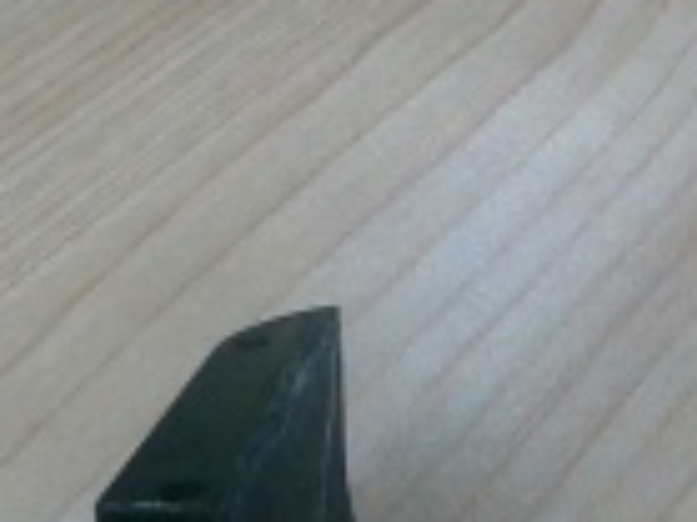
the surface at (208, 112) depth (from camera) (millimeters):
140
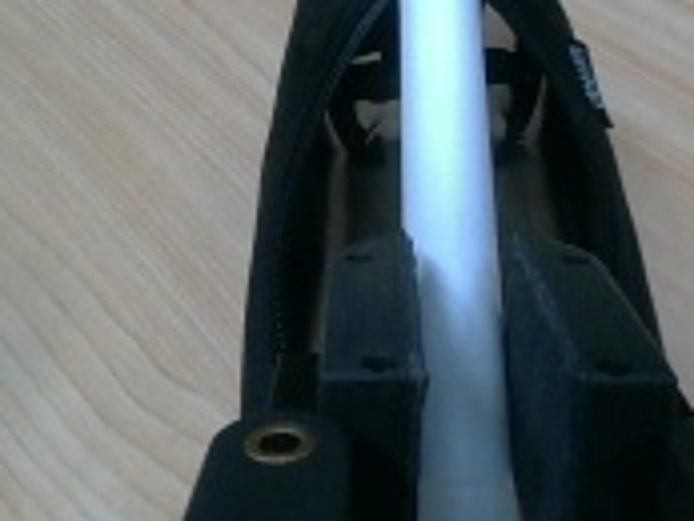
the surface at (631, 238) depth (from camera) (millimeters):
160
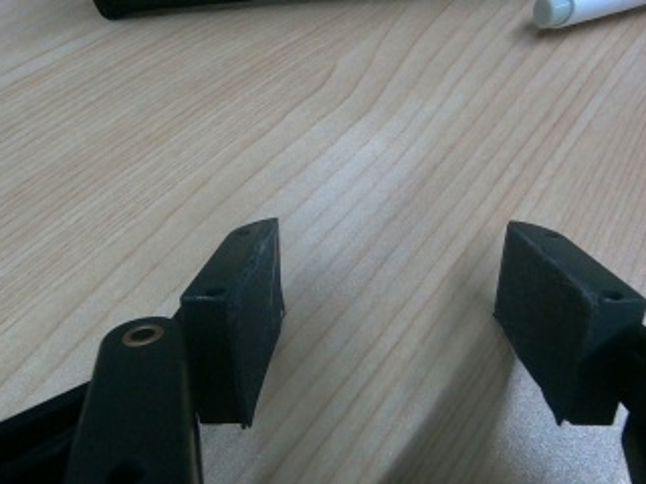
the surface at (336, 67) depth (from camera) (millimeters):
149
